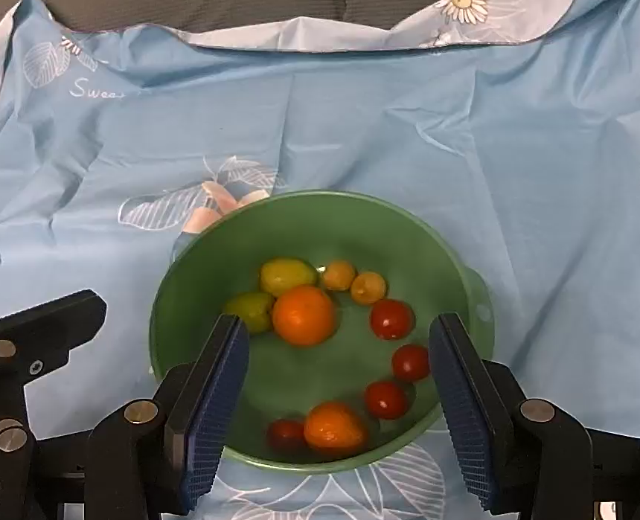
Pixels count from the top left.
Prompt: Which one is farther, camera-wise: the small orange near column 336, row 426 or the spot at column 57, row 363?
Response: The small orange near column 336, row 426 sits farther back.

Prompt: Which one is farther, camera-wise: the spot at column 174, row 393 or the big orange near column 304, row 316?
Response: The big orange near column 304, row 316 sits farther back.

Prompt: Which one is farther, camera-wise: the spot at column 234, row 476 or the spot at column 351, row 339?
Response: The spot at column 351, row 339 sits farther back.

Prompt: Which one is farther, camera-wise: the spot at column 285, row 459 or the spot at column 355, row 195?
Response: The spot at column 355, row 195 sits farther back.

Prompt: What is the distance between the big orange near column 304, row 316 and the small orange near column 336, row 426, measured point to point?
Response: I'd say 0.083 metres.

